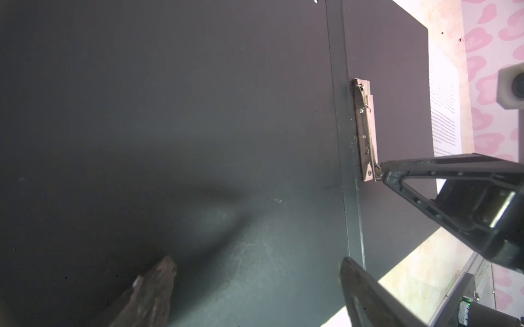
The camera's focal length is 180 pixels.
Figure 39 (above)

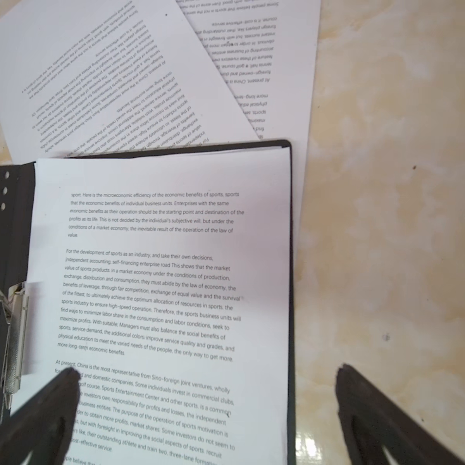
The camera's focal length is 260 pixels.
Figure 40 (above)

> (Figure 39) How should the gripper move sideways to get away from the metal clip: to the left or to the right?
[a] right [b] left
[b] left
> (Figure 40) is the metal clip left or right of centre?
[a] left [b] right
[a] left
